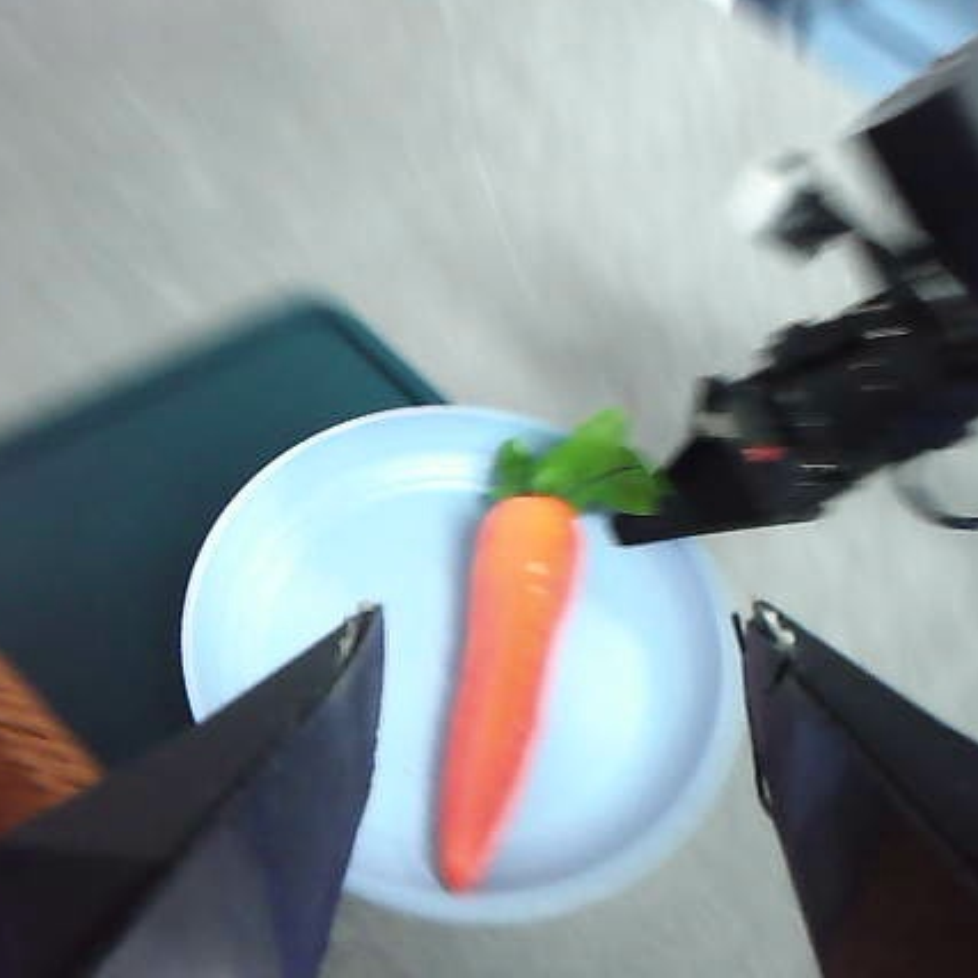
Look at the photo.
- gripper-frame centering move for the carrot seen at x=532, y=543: left 14 millimeters, down 126 millimeters
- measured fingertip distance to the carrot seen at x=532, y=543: 304 millimeters
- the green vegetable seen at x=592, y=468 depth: 455 millimeters
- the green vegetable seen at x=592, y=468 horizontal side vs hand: right
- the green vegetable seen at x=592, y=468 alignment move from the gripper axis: right 11 millimeters, down 103 millimeters
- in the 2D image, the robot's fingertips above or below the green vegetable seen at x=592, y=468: below
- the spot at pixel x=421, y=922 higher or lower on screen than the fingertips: lower
